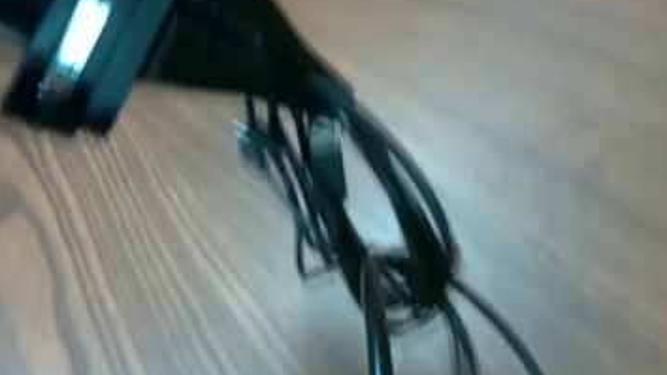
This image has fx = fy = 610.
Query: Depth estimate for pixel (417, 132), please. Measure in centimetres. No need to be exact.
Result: 42 cm
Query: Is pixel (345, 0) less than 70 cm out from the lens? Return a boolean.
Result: true
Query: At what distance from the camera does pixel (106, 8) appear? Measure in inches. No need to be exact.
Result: 7 in
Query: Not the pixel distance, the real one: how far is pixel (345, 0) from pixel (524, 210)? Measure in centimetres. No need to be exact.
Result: 29 cm
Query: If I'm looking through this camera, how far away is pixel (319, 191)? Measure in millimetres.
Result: 259 mm
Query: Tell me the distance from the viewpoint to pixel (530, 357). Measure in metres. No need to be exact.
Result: 0.30 m
